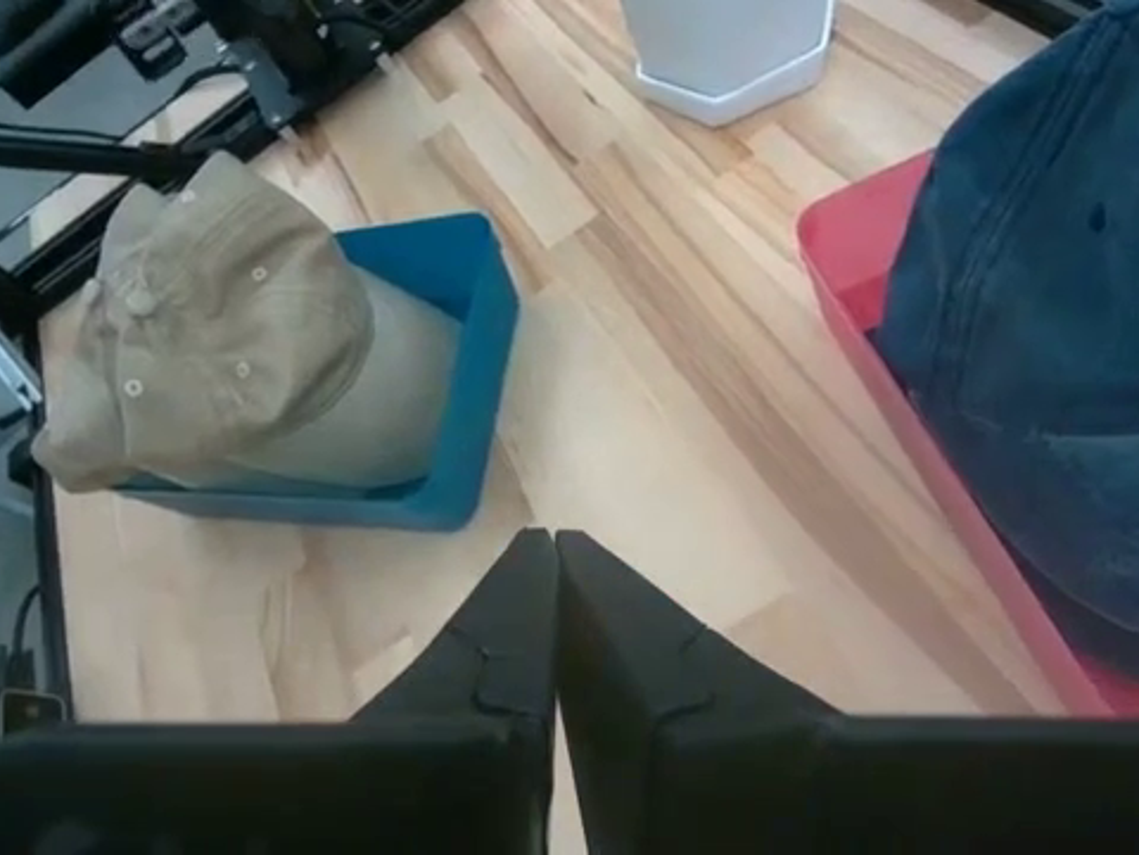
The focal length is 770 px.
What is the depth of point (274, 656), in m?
0.46
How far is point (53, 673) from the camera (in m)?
0.52
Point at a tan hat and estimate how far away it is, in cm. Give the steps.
Position in the image: (255, 366)
Edges: (224, 486), (290, 199)
Size in the image = sqrt((290 - 224)**2 + (486 - 199)**2) = 294 px
Real size ~ 16.8 cm
Depth = focal length * real size / size in the image = 770 * 16.8 / 294 = 44.0 cm
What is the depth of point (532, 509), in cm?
43.6
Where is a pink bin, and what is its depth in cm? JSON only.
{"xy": [850, 226], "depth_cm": 37.2}
